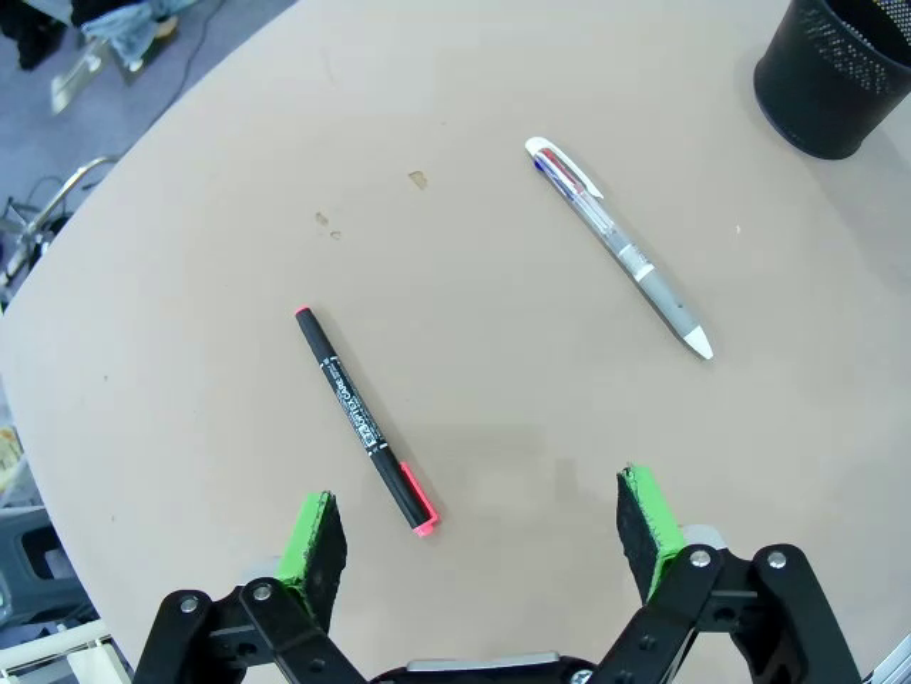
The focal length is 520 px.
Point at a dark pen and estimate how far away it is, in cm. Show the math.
Position in the image: (362, 423)
Edges: (295, 313), (430, 531)
Apparent span = √((430 - 295)² + (531 - 313)²) = 256 px
Real span ≈ 13.1 cm
Distance from the camera = focal length × real span / apparent span = 520 × 13.1 / 256 = 26.6 cm
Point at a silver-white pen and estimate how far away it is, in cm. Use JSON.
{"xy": [618, 245], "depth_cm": 23.8}
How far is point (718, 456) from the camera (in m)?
0.23
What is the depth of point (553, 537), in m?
0.23
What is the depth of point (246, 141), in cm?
29.2
